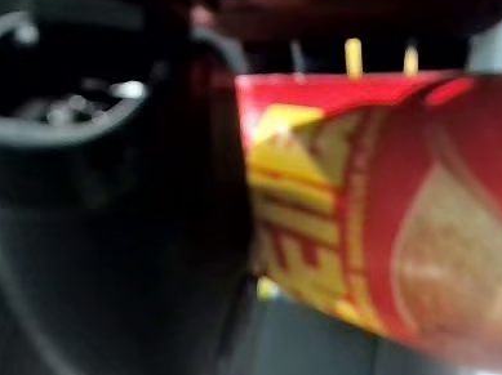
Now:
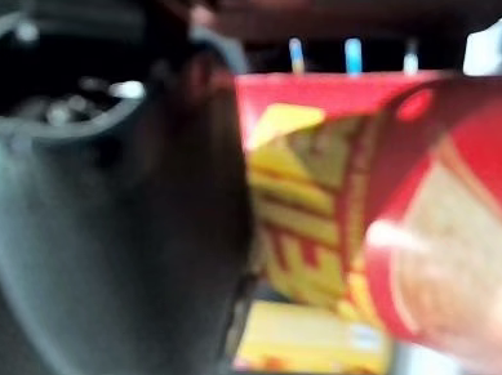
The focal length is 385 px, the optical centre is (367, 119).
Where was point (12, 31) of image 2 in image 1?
on the gripper
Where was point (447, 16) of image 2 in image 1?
on the gripper
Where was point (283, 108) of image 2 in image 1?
moved
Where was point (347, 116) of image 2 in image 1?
moved
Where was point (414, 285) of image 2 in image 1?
moved
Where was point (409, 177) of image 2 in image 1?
moved
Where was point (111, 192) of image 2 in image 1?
on the gripper
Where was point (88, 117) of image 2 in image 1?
on the gripper
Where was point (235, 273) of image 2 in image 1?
on the gripper
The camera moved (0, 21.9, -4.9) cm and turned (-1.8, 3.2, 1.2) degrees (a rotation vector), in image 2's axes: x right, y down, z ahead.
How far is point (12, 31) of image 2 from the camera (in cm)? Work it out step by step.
Same point in image 1: it moves with the camera, so can't triangulate
Depth by eye ~ 5.5 cm
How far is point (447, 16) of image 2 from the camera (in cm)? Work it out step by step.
Same point in image 1: it moves with the camera, so can't triangulate
Depth by eye ~ 6.8 cm
